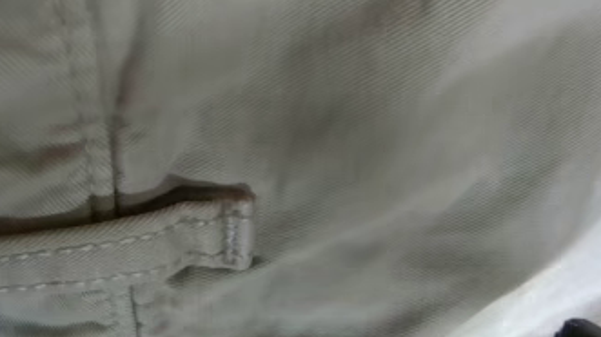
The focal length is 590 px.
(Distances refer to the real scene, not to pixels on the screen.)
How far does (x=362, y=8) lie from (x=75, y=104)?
0.130 ft

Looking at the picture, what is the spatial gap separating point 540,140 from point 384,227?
0.105 ft

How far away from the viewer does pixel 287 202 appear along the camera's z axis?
0.314ft

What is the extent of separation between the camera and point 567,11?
0.311 feet

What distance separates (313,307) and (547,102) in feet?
0.19

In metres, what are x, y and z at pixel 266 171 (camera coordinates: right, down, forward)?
(-0.005, 0.000, 0.092)

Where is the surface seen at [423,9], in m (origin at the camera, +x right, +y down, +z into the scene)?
(0.017, -0.022, 0.081)

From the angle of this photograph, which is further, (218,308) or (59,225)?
(218,308)

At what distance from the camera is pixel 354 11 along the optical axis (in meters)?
0.08

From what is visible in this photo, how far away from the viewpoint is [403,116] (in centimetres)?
9.0

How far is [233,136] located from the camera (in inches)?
3.43

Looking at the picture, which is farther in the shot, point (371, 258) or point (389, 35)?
point (371, 258)

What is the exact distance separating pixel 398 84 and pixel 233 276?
0.04m

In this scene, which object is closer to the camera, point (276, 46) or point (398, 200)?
point (276, 46)

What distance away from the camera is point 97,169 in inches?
3.19

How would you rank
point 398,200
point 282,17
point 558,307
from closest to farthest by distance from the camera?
1. point 282,17
2. point 398,200
3. point 558,307

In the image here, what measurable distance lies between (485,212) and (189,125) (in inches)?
2.34

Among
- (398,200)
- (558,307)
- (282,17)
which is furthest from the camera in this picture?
(558,307)

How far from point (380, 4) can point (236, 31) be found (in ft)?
0.07

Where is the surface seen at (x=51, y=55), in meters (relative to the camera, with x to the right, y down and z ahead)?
(-0.030, -0.014, 0.068)

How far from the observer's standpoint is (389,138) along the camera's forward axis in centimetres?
9.1

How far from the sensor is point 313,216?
3.89 inches

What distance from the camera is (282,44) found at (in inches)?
3.11
